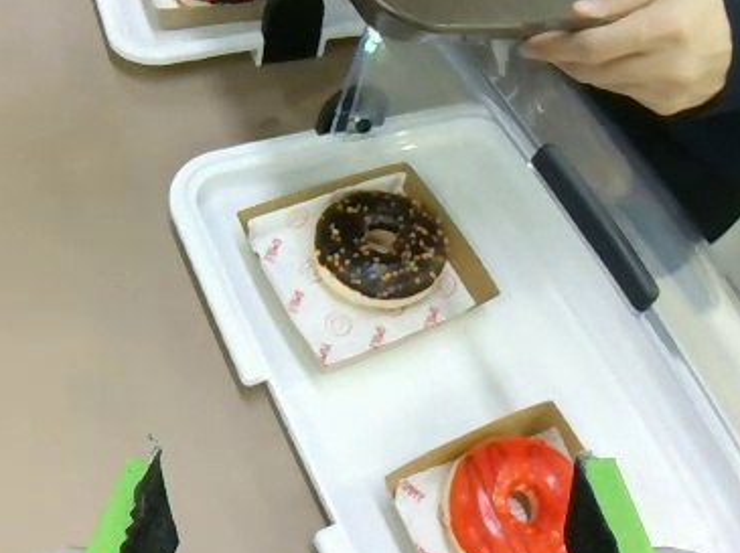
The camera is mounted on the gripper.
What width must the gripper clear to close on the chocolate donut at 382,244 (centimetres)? roughly 9.0 cm
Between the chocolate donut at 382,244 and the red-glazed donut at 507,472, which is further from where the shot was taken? The chocolate donut is the more distant one.
